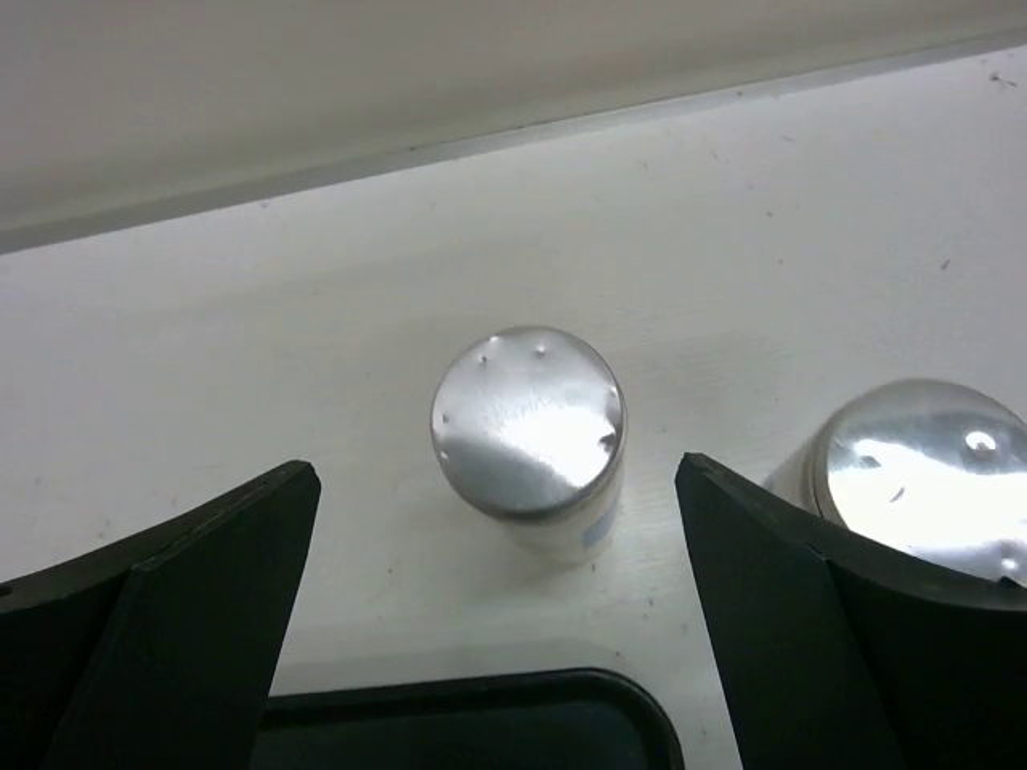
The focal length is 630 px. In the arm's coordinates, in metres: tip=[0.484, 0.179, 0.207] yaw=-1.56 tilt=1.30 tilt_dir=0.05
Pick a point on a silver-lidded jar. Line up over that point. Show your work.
Silver-lidded jar: at (530, 416)
Going straight down, the gripper lands at: (516, 504)
Error right in the image ~ 0.005 m
Error up in the image ~ 0.024 m
Image right, in the arm's axes = (cos(yaw), sin(yaw)) = (cos(-1.56), sin(-1.56)) = (0.011, -1.000)
Image up, in the arm's axes = (-sin(yaw), cos(yaw)) = (1.000, 0.011)
Move = error right * image right + error up * image up = 0.005 * (0.011, -1.000) + 0.024 * (1.000, 0.011) = (0.024, -0.005) m
Goal = tip + move = (0.484, 0.179) + (0.024, -0.005) = (0.508, 0.174) m
Distance to move = sqrt(0.024**2 + (-0.005)**2) = 0.025 m
Already lined up (within 0.02 m)? 0.025 >= 0.02, so no
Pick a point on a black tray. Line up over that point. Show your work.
Black tray: at (583, 717)
Going straight down, the gripper lands at: (516, 504)
Error right in the image ~ 0.006 m
Error up in the image ~ -0.062 m
Image right, in the arm's axes = (cos(yaw), sin(yaw)) = (cos(-1.56), sin(-1.56)) = (0.011, -1.000)
Image up, in the arm's axes = (-sin(yaw), cos(yaw)) = (1.000, 0.011)
Move = error right * image right + error up * image up = 0.006 * (0.011, -1.000) + (-0.062) * (1.000, 0.011) = (-0.062, -0.007) m
Goal = tip + move = (0.484, 0.179) + (-0.062, -0.007) = (0.422, 0.172) m
Distance to move = sqrt((-0.062)**2 + (-0.007)**2) = 0.062 m
Already lined up (within 0.02 m)? 0.062 >= 0.02, so no
